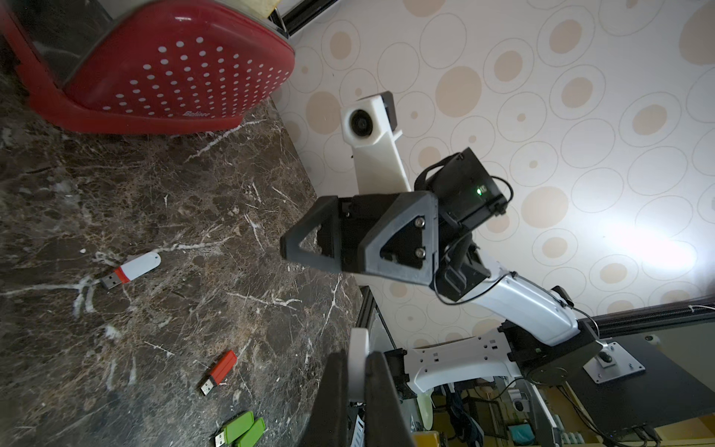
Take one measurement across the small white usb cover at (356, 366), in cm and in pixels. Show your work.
Physical size ≈ 2.6 cm
Edge pixels: (352, 401), (361, 327)
Apparent size = sqrt((361 - 352)^2 + (401 - 327)^2) = 75 px
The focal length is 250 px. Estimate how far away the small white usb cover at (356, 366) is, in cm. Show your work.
Depth = focal length * physical size / apparent size = 250 * 2.6 / 75 = 8.7 cm
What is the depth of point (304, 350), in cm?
46.9
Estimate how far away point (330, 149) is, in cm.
72.9
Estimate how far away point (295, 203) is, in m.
0.599
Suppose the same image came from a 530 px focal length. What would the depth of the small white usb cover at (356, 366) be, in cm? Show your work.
Depth = focal length * physical size / apparent size = 530 * 2.6 / 75 = 18.4 cm
